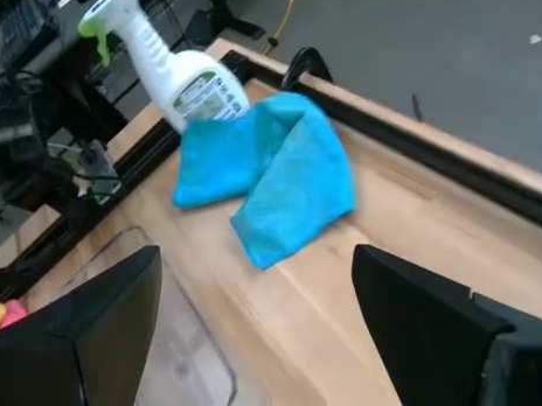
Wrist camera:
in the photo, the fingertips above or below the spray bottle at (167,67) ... below
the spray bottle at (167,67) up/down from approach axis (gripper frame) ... 42 millimetres up
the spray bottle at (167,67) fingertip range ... 424 millimetres
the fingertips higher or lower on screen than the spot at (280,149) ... lower
